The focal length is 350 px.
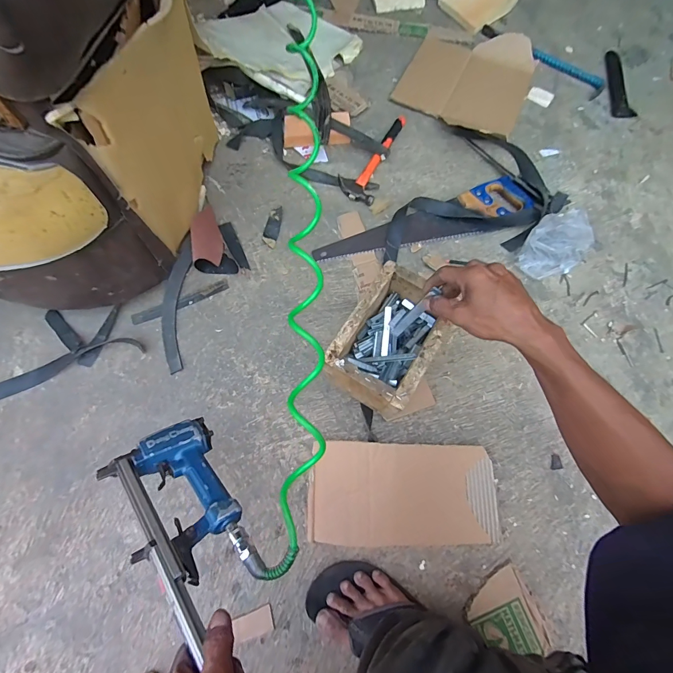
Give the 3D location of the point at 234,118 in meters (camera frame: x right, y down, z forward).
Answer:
(-0.248, -0.531, 0.851)

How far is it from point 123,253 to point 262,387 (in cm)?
33.0

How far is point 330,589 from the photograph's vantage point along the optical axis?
1.808 feet

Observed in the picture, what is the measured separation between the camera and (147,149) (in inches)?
21.29

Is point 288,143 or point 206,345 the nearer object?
point 206,345

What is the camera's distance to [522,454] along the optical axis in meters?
0.64

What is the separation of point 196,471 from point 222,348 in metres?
0.28

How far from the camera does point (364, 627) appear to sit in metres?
0.51

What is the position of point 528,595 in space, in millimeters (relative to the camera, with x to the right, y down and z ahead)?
(310, 417, 563)

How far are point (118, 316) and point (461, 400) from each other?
0.69m

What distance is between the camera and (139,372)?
67.3cm

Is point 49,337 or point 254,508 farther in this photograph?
point 49,337

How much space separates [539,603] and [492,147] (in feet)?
3.00

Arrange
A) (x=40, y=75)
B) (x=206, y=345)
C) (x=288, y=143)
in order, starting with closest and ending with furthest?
(x=40, y=75)
(x=206, y=345)
(x=288, y=143)

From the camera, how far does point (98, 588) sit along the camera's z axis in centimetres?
55.5

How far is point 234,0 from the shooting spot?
97.7cm

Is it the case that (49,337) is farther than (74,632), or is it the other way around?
(49,337)

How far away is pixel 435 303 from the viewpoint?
422 millimetres

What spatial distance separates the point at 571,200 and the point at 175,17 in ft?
2.79

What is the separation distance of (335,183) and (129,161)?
0.43 m

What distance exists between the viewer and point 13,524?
586 millimetres

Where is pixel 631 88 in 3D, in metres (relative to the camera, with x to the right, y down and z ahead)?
(0.749, -0.629, 0.887)

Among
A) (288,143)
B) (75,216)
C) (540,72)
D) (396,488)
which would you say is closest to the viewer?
(75,216)
